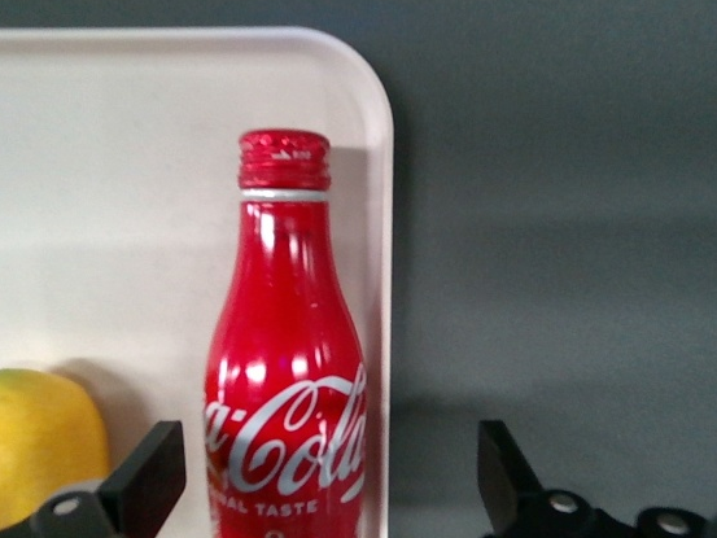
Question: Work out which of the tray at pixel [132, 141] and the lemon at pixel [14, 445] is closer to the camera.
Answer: The lemon

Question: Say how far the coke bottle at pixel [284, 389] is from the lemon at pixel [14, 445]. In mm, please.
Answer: 90mm

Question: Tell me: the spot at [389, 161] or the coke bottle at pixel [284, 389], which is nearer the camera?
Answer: The coke bottle at pixel [284, 389]

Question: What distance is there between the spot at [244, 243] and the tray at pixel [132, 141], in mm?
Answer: 74mm

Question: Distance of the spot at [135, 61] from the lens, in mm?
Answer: 180mm

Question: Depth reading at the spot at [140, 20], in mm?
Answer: 180mm

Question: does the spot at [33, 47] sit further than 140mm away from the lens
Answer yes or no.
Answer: Yes

